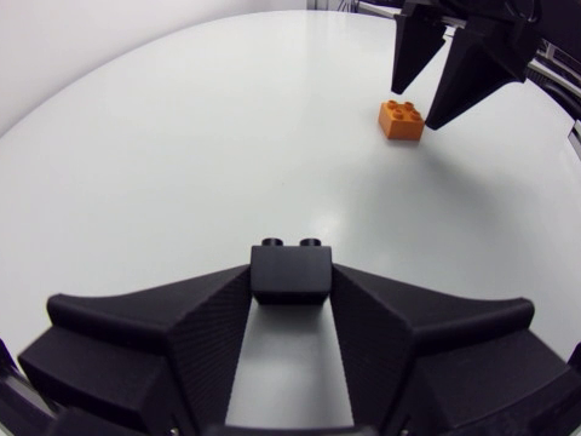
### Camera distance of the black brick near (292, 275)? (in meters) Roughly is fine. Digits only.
0.10

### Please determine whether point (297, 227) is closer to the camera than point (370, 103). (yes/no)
Yes

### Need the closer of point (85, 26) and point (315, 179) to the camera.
point (315, 179)

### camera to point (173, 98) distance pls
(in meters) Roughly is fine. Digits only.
0.26

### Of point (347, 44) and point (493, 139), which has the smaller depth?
point (493, 139)

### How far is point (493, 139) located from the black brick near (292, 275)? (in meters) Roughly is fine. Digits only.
0.27

